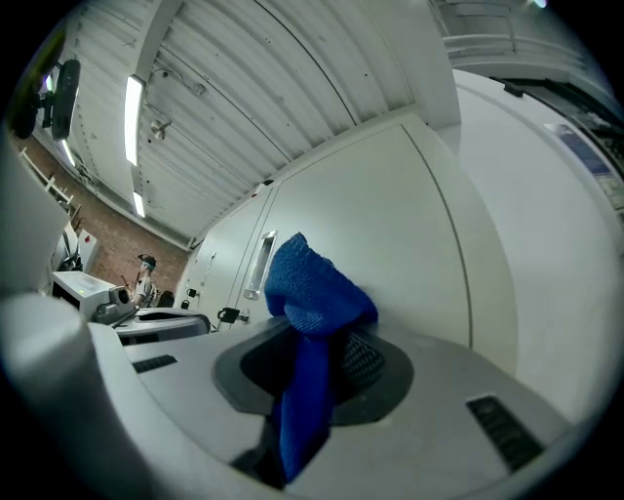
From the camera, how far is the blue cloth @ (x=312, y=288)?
0.078 meters
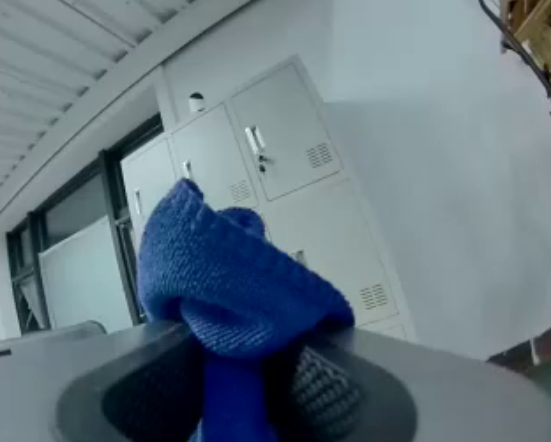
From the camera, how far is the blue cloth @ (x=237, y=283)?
0.078 meters
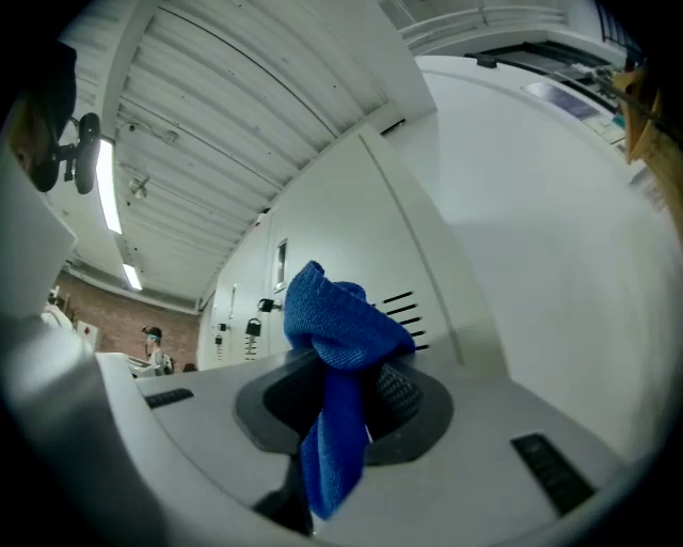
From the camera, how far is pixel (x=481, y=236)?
0.451 meters
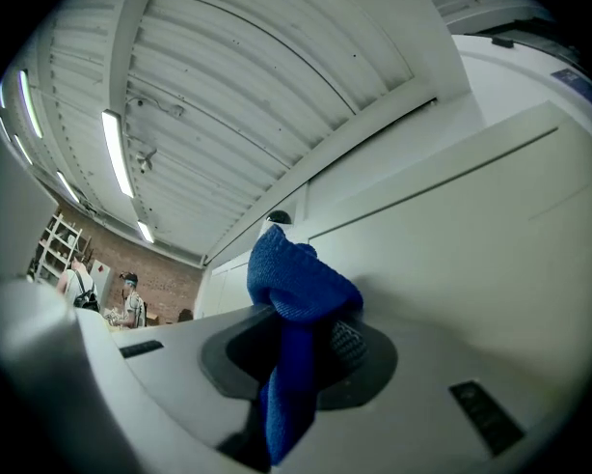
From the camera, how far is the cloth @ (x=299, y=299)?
0.081 meters
